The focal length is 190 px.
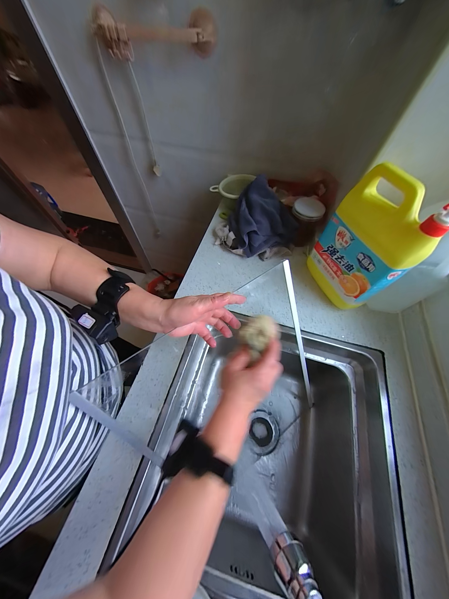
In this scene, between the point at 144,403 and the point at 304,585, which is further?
the point at 144,403

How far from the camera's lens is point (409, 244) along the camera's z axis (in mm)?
309

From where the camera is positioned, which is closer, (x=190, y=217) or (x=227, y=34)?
(x=227, y=34)

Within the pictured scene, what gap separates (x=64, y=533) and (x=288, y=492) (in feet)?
1.538

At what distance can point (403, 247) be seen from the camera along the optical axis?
1.030 ft

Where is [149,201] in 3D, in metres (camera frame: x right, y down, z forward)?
(-0.349, -0.454, 0.890)

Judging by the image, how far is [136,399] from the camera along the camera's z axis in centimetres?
38.0

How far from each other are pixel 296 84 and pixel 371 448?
3.903ft

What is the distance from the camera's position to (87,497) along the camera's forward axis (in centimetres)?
30.9

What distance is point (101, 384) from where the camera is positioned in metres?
0.253

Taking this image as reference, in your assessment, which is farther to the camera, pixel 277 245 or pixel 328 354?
pixel 277 245

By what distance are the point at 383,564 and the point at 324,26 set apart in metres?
1.246

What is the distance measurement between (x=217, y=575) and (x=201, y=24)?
1.032m

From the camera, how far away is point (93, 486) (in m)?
0.316

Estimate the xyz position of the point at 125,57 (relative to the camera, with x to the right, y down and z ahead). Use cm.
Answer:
(-24.2, -59.1, 46.9)

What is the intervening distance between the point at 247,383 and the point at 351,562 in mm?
467

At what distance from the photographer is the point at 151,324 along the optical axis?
28.0 cm

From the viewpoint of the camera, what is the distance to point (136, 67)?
20.44 inches

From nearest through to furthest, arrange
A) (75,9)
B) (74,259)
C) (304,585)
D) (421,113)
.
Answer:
(304,585), (74,259), (421,113), (75,9)

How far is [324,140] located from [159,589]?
1.073 m

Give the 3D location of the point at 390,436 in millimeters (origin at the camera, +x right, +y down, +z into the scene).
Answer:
(317, 261, 367)

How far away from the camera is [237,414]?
0.888 ft

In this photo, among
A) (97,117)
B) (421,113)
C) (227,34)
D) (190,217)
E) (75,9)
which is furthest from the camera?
(190,217)
